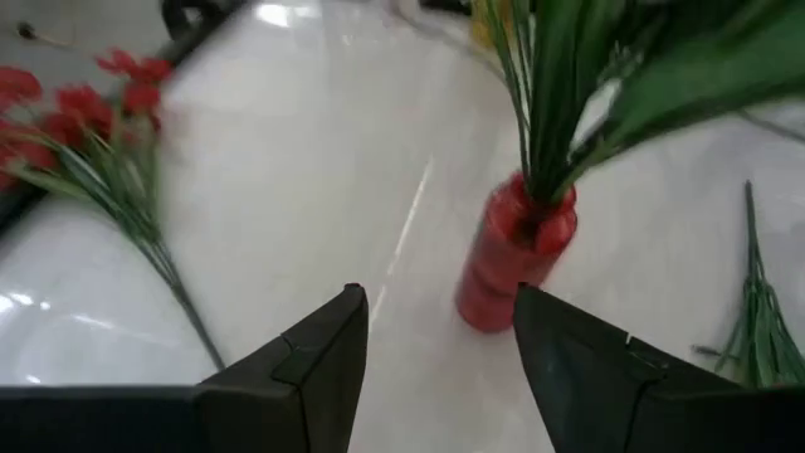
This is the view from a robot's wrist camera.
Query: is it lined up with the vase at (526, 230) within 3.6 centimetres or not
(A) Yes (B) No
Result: (B) No
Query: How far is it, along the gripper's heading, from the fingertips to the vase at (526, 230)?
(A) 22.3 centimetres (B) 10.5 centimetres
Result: (B) 10.5 centimetres
